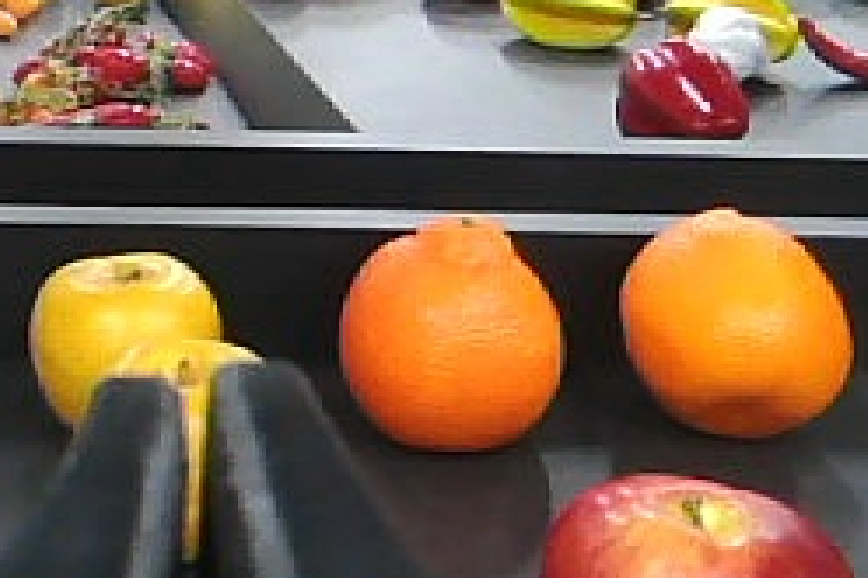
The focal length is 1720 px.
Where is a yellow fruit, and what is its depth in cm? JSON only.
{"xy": [110, 303], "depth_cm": 72.9}
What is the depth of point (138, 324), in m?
0.720
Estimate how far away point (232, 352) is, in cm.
67.8
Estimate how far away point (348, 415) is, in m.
0.779
